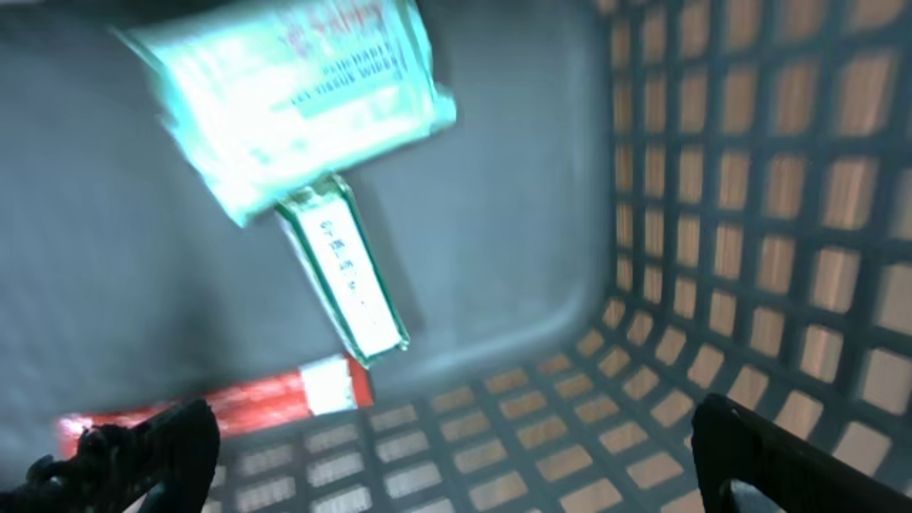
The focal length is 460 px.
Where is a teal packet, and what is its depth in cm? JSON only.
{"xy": [321, 221], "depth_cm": 23.3}
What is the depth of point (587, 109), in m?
0.274
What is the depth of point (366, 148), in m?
0.224
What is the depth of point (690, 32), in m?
0.207
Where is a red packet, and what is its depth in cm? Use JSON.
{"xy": [321, 389], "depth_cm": 26.7}
